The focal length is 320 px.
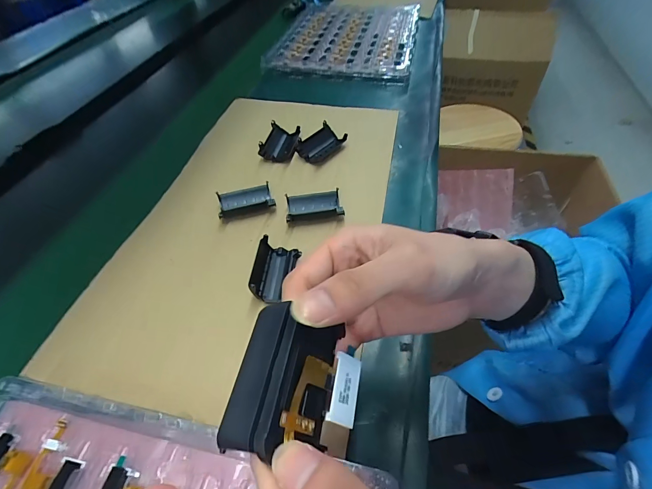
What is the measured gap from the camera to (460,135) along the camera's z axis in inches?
42.60

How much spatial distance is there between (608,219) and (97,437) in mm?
475

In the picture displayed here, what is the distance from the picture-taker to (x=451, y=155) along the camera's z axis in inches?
28.38

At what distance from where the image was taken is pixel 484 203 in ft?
2.38

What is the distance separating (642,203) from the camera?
27.9 cm

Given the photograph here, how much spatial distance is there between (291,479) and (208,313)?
27.5 cm

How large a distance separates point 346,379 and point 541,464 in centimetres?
31.2

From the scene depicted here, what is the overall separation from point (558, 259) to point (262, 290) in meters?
0.27

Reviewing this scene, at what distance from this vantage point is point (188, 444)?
0.745ft

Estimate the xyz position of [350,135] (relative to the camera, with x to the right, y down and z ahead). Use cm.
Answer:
(4.4, -19.4, 57.9)

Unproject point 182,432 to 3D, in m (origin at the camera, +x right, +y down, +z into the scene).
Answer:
(-0.104, 0.136, 0.234)

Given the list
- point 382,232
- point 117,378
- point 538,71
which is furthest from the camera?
point 538,71

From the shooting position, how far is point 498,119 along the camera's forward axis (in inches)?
43.07

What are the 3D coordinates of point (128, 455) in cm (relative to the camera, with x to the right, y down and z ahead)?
(-13.6, 14.6, 22.3)

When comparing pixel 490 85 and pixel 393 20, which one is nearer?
pixel 393 20

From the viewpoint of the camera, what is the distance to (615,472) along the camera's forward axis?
295 mm

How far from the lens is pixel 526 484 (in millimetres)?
326

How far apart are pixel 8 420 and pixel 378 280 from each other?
0.979 feet

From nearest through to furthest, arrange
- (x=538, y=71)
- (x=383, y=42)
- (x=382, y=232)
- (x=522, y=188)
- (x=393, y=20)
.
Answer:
(x=382, y=232) → (x=522, y=188) → (x=383, y=42) → (x=393, y=20) → (x=538, y=71)

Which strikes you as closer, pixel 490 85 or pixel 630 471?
pixel 630 471

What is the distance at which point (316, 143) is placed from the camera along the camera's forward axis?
1.643 ft

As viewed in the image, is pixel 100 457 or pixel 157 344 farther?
pixel 157 344

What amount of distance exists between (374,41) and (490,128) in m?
0.53
